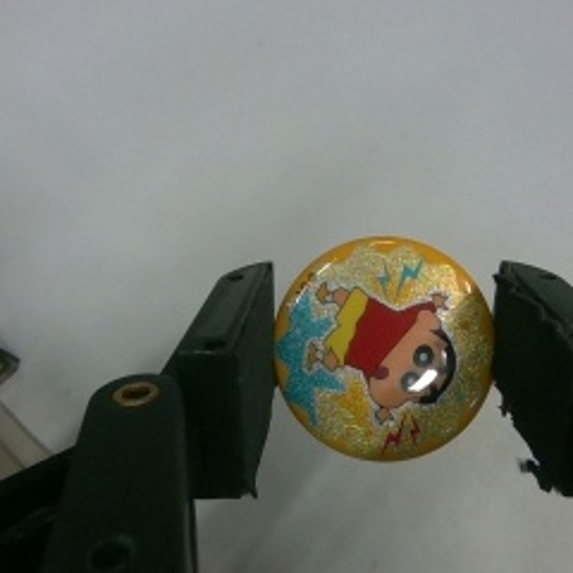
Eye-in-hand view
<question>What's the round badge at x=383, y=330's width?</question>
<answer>38 mm</answer>
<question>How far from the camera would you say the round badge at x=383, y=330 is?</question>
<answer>89 mm</answer>
